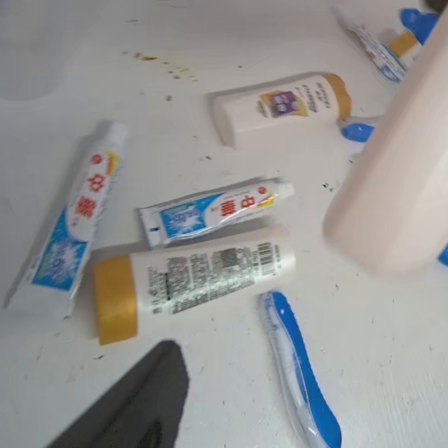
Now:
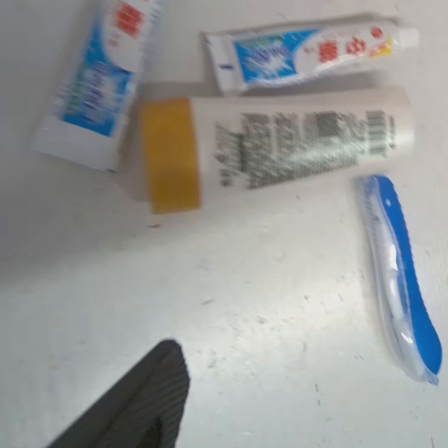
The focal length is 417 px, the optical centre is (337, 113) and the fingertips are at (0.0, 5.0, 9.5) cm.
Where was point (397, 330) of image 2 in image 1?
[302, 422]
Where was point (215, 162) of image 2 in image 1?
[148, 296]
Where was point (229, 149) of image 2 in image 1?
[158, 285]
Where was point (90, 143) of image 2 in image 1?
[53, 298]
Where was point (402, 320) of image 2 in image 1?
[303, 407]
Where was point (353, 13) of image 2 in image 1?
[245, 179]
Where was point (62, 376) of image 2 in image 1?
out of view
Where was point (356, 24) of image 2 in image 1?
[248, 186]
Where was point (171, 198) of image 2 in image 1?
[114, 331]
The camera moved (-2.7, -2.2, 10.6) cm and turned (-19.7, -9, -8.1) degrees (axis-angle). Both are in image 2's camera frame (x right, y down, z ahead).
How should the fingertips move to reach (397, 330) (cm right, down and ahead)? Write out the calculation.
Same point in image 1: (302, 422)
Lens distortion: small, but non-square pixels can throw off triangulation
Depth by eye ~ 21.6 cm
Right of the camera ~ 3.0 cm
Down from the camera ~ 10.5 cm
From the fingertips = (right, down, depth) - fingertips = (3.0, 10.5, 21.6) - (0.0, 5.0, 9.5) = (3.0, 5.5, 12.1) cm
Is that point where the fingertips would close? no
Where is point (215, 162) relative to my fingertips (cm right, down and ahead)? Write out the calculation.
Same point in image 1: (148, 296)
Lens distortion: small, but non-square pixels can throw off triangulation
Depth by eye ~ 16.6 cm
Right of the camera ~ -4.9 cm
Down from the camera ~ 1.8 cm
From the fingertips = (right, down, depth) - fingertips = (-4.9, 1.8, 16.6) - (0.0, 5.0, 9.5) = (-4.9, -3.2, 7.1) cm
Is that point where the fingertips would close? no
